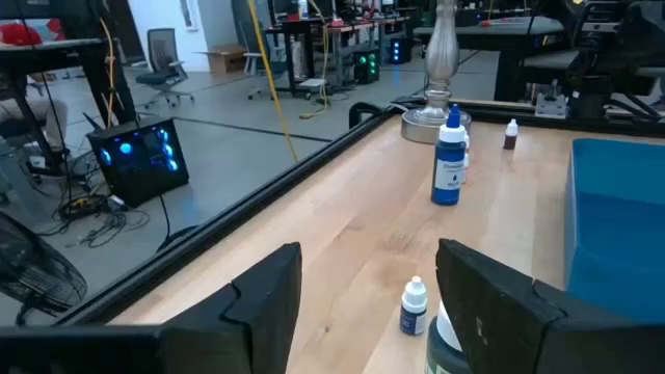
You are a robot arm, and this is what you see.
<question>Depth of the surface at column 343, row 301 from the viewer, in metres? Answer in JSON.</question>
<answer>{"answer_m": 0.274}</answer>
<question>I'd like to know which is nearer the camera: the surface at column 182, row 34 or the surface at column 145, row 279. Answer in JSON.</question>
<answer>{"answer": "surface at column 145, row 279"}</answer>
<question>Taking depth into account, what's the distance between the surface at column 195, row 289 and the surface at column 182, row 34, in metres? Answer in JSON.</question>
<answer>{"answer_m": 4.701}</answer>
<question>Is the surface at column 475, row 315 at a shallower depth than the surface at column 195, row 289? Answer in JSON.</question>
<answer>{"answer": true}</answer>
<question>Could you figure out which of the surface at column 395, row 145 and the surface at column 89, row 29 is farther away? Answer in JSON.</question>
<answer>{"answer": "surface at column 89, row 29"}</answer>
